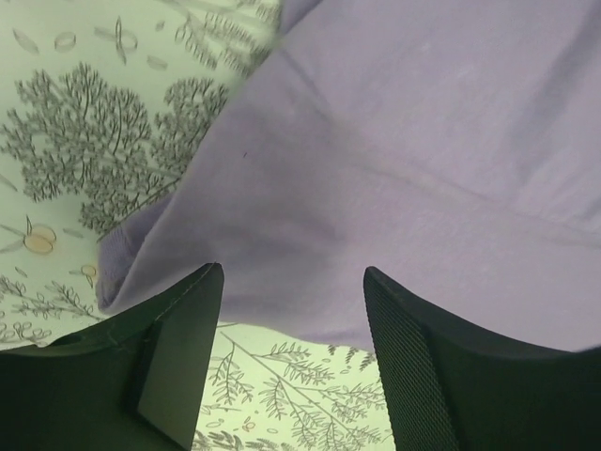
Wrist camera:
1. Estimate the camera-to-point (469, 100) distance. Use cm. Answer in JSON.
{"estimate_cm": 14.7}
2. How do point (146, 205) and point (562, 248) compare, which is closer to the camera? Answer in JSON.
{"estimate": "point (146, 205)"}
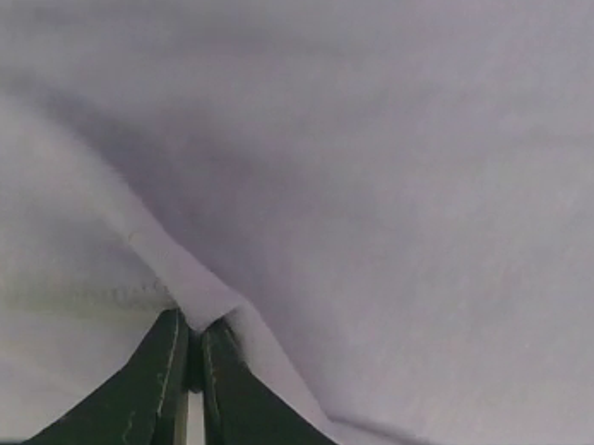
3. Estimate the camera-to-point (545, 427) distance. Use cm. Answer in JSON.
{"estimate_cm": 22.2}
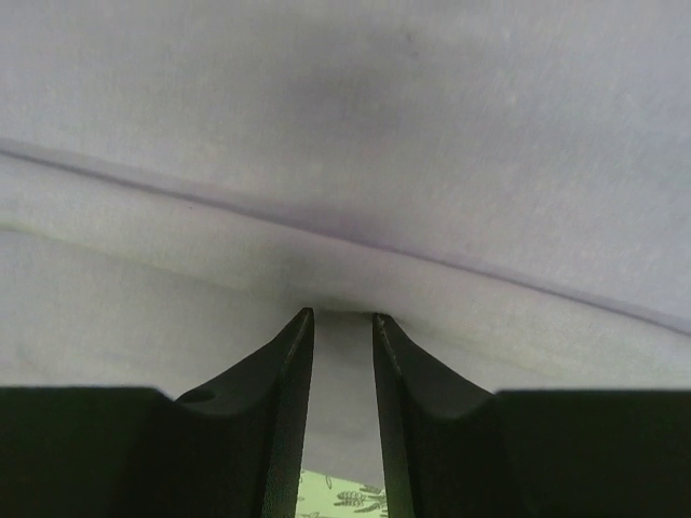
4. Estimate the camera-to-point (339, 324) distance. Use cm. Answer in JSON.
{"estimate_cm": 16.0}
